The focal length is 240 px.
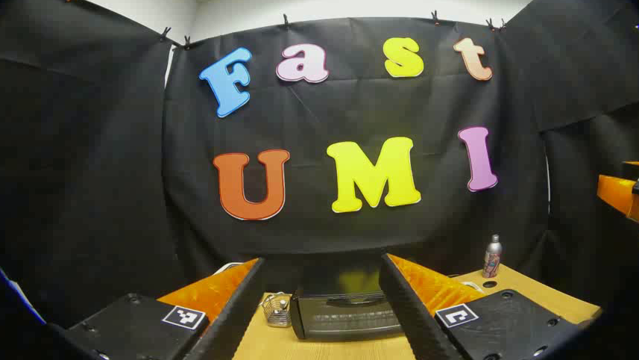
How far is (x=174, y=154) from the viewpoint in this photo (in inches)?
32.75

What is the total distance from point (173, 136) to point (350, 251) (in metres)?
0.86

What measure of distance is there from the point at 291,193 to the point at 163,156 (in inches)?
22.14

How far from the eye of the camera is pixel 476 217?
0.77 metres

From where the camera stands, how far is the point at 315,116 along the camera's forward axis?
88.0 cm

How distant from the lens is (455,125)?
79.9 centimetres

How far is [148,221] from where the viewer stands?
716 millimetres

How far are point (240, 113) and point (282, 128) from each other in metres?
0.20

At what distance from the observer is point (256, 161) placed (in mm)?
874

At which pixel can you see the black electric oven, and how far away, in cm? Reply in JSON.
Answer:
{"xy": [346, 315], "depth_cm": 44.7}

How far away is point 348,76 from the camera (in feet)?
2.90

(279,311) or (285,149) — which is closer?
(279,311)

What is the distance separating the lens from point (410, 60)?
861mm

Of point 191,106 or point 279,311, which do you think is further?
point 191,106

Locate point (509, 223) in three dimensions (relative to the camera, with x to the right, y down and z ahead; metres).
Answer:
(0.762, 0.226, 0.724)

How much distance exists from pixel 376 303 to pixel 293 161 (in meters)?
0.61

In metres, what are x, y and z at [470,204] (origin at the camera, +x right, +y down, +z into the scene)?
(0.566, 0.118, 0.770)

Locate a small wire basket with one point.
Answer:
[277,309]
